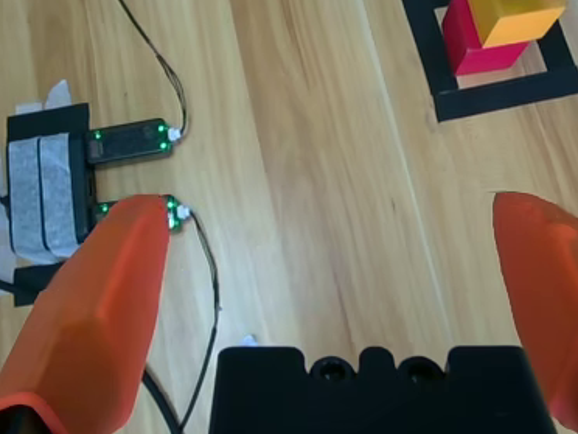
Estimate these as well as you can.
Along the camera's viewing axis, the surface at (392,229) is 391 mm out.
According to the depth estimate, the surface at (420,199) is 393 mm from the camera.
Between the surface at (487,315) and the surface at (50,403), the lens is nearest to the surface at (50,403).
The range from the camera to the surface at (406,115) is 404 mm.
